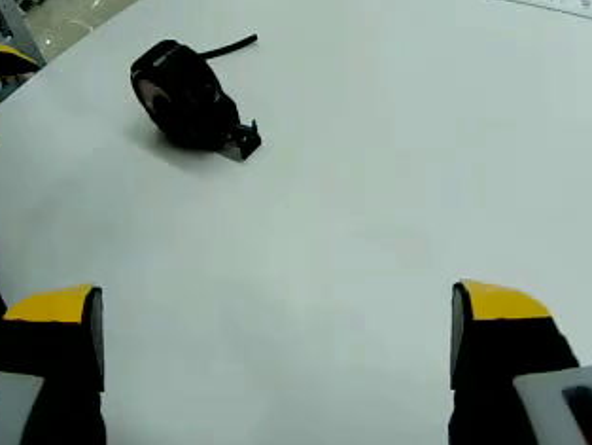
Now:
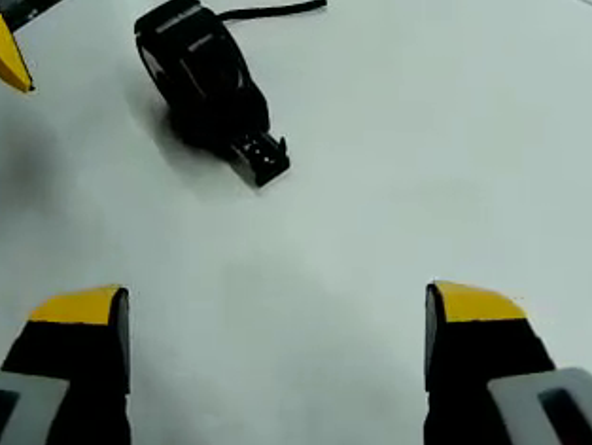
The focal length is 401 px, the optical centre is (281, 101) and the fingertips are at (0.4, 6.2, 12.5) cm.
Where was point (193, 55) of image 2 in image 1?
[184, 77]
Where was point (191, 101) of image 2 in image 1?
[183, 113]
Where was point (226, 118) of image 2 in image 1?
[208, 122]
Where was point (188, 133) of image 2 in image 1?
[180, 140]
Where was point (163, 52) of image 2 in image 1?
[162, 79]
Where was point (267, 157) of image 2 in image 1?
[245, 137]
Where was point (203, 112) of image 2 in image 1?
[190, 121]
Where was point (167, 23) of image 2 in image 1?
[159, 59]
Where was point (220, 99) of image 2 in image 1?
[205, 107]
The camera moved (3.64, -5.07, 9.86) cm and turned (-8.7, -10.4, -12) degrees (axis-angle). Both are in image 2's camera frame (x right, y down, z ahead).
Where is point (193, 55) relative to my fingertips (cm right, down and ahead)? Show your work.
Same point in image 1: (184, 77)
Lens distortion: small
With the camera's turn undone = (184, 77) rotated by (8.7, 10.4, 12) degrees = (270, 4)
Disparity in x = 270 − 193 = 77 px
Pixels from centre = 270 − 281 = -11 px
Depth = (focal length × move right − pixels from centre × move ahead) ÷ disparity = (401 × 3.64 − (-11) × 9.86) ÷ 77 = (1459.64 − (-108.46)) ÷ 77 = 1568.1 ÷ 77 = 20.4 cm
Right of the camera = (x − centre x) × depth ÷ focal length = (193 − 281) × 20.4 ÷ 401 = -4.5 cm
Down from the camera = (y − centre y) × depth ÷ focal length = (55 − 101) × 20.4 ÷ 401 = -2.3 cm
Offset = (right, down, depth) − fingertips = (-4.5, -2.3, 20.4) − (0.4, 6.2, 12.5) = (-4.9, -8.5, 7.9) cm
Would the fingertips close on that exact spot? no
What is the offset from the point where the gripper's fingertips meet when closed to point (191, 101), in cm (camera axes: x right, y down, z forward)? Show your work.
Same point in image 1: (183, 113)
Lens distortion: small
With the camera's turn undone = (183, 113) rotated by (8.7, 10.4, 12) degrees = (263, 40)
Disparity in x = 263 − 191 = 72 px
Pixels from centre = 263 − 281 = -18 px
Depth = (focal length × move right − pixels from centre × move ahead) ÷ disparity = (401 × 3.64 − (-18) × 9.86) ÷ 72 = (1459.64 − (-177.48)) ÷ 72 = 1637.12 ÷ 72 = 22.7 cm
Right of the camera = (x − centre x) × depth ÷ focal length = (191 − 281) × 22.7 ÷ 401 = -5.1 cm
Down from the camera = (y − centre y) × depth ÷ focal length = (101 − 101) × 22.7 ÷ 401 = 0.0 cm
Offset = (right, down, depth) − fingertips = (-5.1, 0.0, 22.7) − (0.4, 6.2, 12.5) = (-5.5, -6.2, 10.2) cm
Would the fingertips close on that exact spot? no
